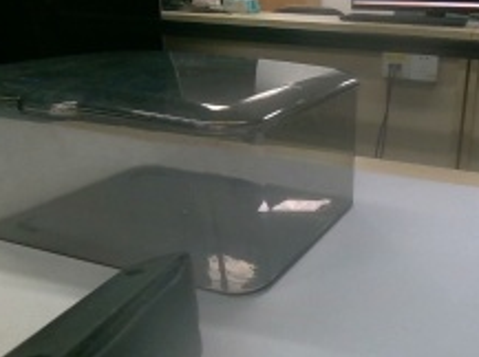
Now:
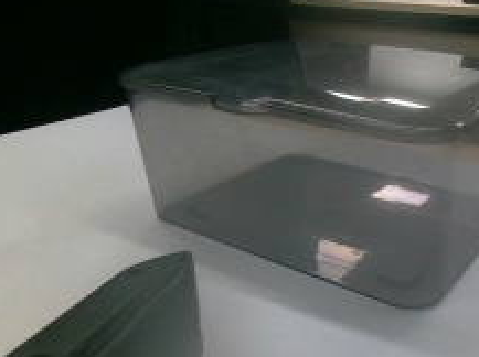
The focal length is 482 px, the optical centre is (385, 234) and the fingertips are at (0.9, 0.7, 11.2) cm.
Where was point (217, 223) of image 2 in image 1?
[52, 235]
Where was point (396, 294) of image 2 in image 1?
[224, 282]
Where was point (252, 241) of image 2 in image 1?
[87, 248]
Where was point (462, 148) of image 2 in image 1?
[269, 141]
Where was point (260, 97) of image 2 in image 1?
[67, 100]
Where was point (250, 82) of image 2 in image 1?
[62, 87]
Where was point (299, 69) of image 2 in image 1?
[122, 75]
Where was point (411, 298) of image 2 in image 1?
[239, 285]
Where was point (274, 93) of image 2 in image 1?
[84, 96]
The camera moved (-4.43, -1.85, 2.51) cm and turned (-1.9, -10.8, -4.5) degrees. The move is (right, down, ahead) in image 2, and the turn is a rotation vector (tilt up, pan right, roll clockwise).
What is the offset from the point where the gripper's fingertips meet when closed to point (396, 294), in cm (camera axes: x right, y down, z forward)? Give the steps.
Same point in image 1: (224, 282)
Lens distortion: small
Without the rotation = (224, 282) rotated by (1.9, 10.8, 4.5) degrees = (318, 255)
Parallax in x = 318 - 396 = -78 px
Pixels from centre = 318 - 385 = -67 px
Depth = (focal length · move right - pixels from centre · move ahead) / parallax = (482 · (-4.43) - (-67) · 2.51) / (-78) = (-2135.26 - (-168.17)) / (-78) = -1967.09 / (-78) = 25.2 cm
Right of the camera = (x - centre x) · depth / focal length = (396 - 385) · 25.2 / 482 = 0.6 cm
Down from the camera = (y - centre y) · depth / focal length = (294 - 234) · 25.2 / 482 = 3.1 cm
Offset = (right, down, depth) - fingertips = (0.6, 3.1, 25.2) - (0.9, 0.7, 11.2) = (-0.3, 2.4, 14.0) cm
Between the fingers? no
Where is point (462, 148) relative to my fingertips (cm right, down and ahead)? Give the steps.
Same point in image 1: (269, 141)
Lens distortion: small
Without the rotation = (269, 141) rotated by (1.9, 10.8, 4.5) degrees = (369, 122)
Parallax in x = 369 - 462 = -93 px
Pixels from centre = 369 - 385 = -16 px
Depth = (focal length · move right - pixels from centre · move ahead) / parallax = (482 · (-4.43) - (-16) · 2.51) / (-93) = (-2135.26 - (-40.16)) / (-93) = -2095.1 / (-93) = 22.5 cm
Right of the camera = (x - centre x) · depth / focal length = (462 - 385) · 22.5 / 482 = 3.6 cm
Down from the camera = (y - centre y) · depth / focal length = (148 - 234) · 22.5 / 482 = -4.0 cm
Offset = (right, down, depth) - fingertips = (3.6, -4.0, 22.5) - (0.9, 0.7, 11.2) = (2.7, -4.7, 11.3) cm
Between the fingers? no
